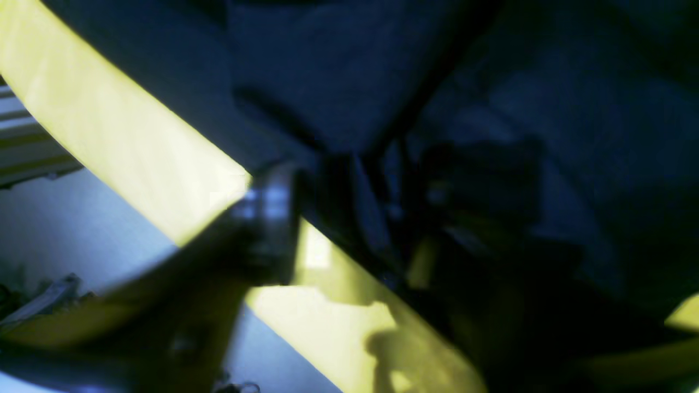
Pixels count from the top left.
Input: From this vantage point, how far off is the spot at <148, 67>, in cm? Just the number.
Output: 14.5
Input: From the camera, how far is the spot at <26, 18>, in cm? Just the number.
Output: 17.7
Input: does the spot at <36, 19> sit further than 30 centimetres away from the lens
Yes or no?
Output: no
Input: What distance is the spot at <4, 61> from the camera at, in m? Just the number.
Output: 0.185
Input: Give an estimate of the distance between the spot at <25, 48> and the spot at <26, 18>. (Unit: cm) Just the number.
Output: 1.7
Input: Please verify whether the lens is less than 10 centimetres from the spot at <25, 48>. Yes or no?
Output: no
